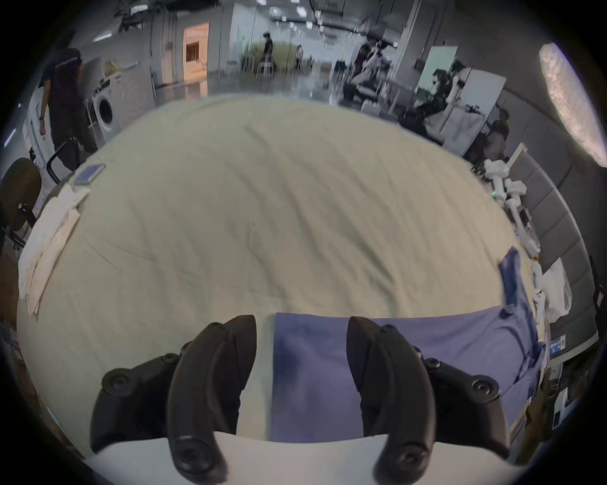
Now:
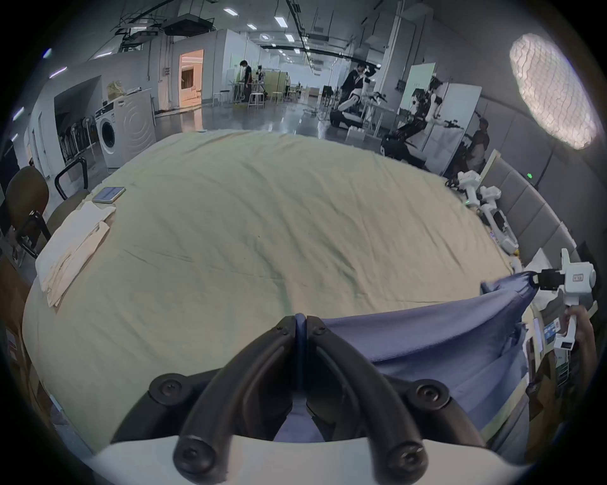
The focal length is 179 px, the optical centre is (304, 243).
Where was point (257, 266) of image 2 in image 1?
[248, 272]
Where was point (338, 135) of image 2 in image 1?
[352, 107]
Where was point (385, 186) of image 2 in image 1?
[415, 163]
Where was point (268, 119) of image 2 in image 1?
[278, 89]
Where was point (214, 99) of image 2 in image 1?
[220, 71]
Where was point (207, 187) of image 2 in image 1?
[192, 156]
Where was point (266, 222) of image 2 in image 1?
[266, 201]
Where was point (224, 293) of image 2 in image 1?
[199, 314]
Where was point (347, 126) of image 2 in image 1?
[361, 100]
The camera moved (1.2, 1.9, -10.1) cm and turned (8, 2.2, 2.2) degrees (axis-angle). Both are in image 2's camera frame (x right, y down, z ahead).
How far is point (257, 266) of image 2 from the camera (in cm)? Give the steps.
Same point in image 1: (248, 272)
Lens distortion: small
Corrected for the turn = (248, 272) rotated by (-8, -2.2, -2.2) degrees = (240, 301)
Disparity in y = 301 − 266 = 35 px
Pixels from centre = 301 − 243 = 58 px
Depth = (focal length × move down − pixels from centre × move ahead) ÷ disparity = (179 × 1.9 − 58 × (-10.1)) ÷ 35 = (340.1 − (-585.8)) ÷ 35 = 925.9 ÷ 35 = 26.5 cm
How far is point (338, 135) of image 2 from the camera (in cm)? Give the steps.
Same point in image 1: (352, 107)
Lens distortion: too large to triangulate
Depth by eye ≈ 288.9 cm
